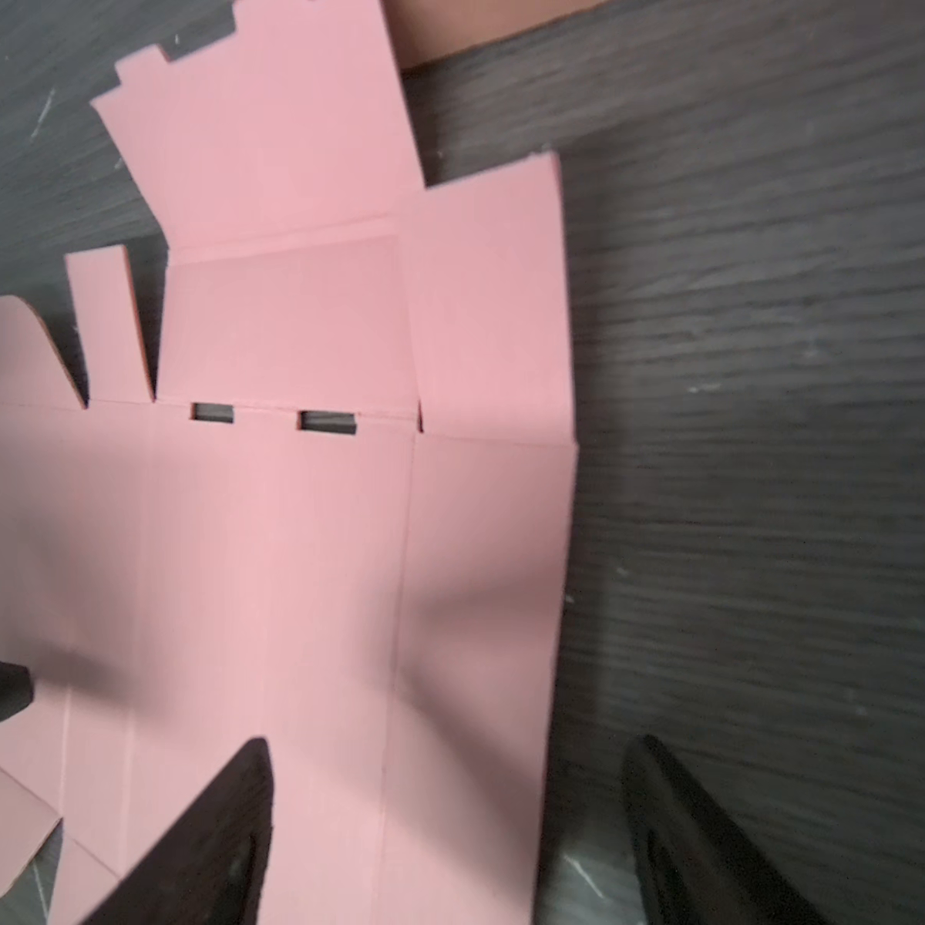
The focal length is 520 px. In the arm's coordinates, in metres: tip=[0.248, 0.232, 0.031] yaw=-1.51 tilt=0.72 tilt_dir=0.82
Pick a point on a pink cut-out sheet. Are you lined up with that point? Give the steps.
Pink cut-out sheet: at (257, 576)
Where the gripper would land if lowered straight down: (487, 727)
Offset right in the picture ≈ -0.066 m
Offset up in the picture ≈ 0.025 m
Picture right, in the arm's axes = (cos(yaw), sin(yaw)) = (cos(-1.51), sin(-1.51)) = (0.061, -0.998)
Picture up, in the arm's axes = (-sin(yaw), cos(yaw)) = (0.998, 0.061)
Move = offset right × picture right + offset up × picture up = -0.066 × (0.061, -0.998) + 0.025 × (0.998, 0.061) = (0.021, 0.067) m
Target = tip + move = (0.248, 0.232) + (0.021, 0.067) = (0.269, 0.299) m
Length of the move = √(0.021² + 0.067²) = 0.070 m
Lined up (within 0.02 m)? 0.070 ≥ 0.02, so no
